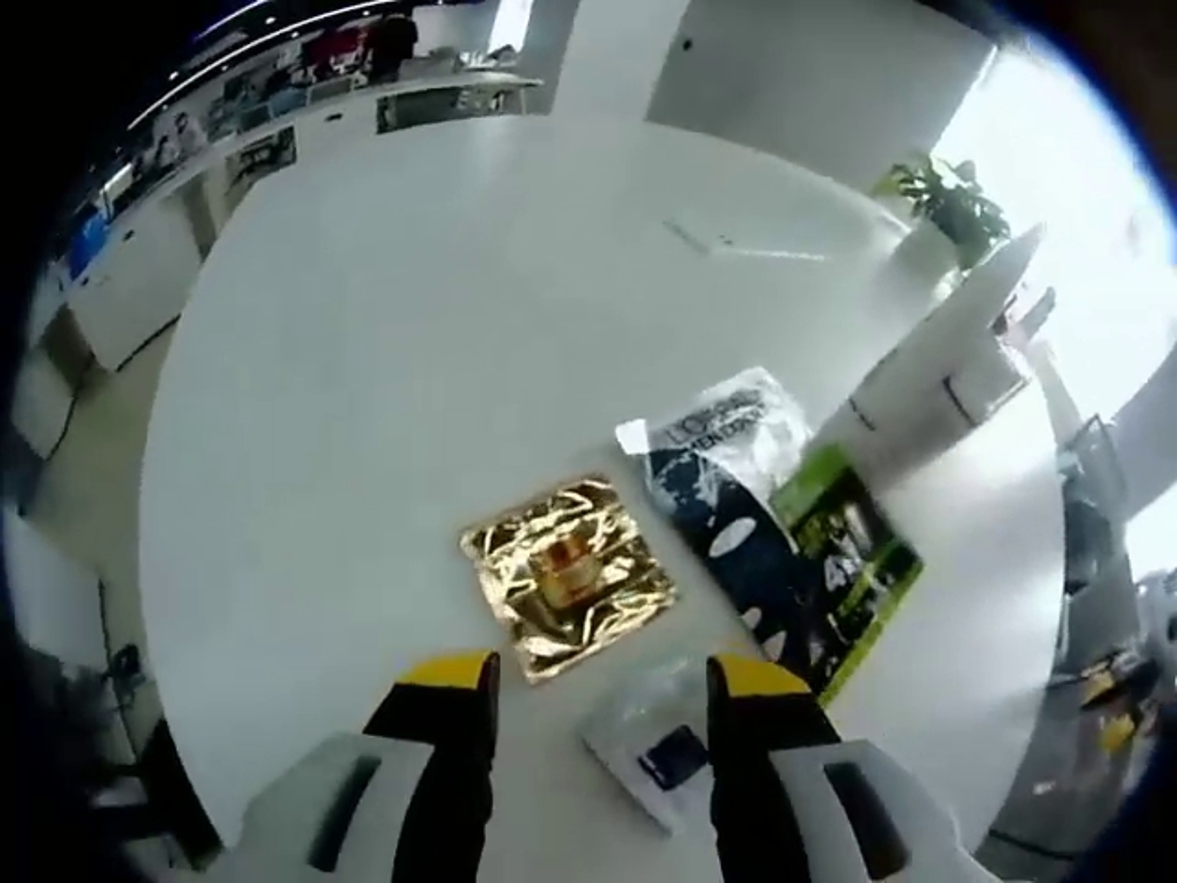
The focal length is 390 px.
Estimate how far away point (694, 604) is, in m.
0.14
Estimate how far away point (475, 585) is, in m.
0.13
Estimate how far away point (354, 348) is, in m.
0.17
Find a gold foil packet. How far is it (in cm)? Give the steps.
Location: (571, 574)
Endpoints: (534, 500), (607, 645)
Apparent span = sqrt((607 - 534)**2 + (645 - 500)**2) = 162 px
Real span ~ 6.1 cm
Distance from the camera = focal length * real span / apparent span = 390 * 6.1 / 162 = 14.7 cm
